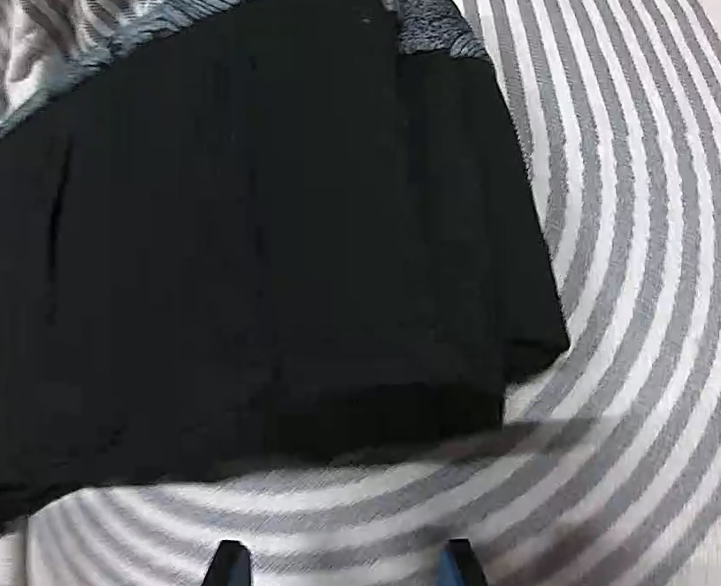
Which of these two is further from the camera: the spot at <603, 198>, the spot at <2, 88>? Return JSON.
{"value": "spot at <2, 88>"}
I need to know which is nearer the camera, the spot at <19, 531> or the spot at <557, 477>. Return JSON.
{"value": "spot at <557, 477>"}
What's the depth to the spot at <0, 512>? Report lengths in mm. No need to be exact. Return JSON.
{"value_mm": 211}
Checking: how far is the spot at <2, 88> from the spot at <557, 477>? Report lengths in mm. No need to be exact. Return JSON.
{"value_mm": 429}
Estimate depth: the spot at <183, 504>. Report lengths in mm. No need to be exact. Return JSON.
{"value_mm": 188}
